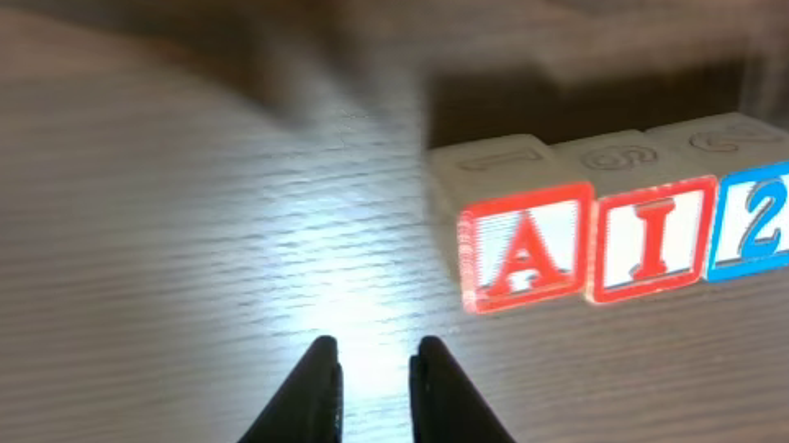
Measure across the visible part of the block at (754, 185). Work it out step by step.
Physical span ≈ 4.0 cm
Edge pixels: (734, 113), (777, 267)
Span in pixels = √((777 - 734)² + (267 - 113)²) = 160 px
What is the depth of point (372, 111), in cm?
12.5
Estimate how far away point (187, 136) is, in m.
0.120
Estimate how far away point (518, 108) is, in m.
0.131
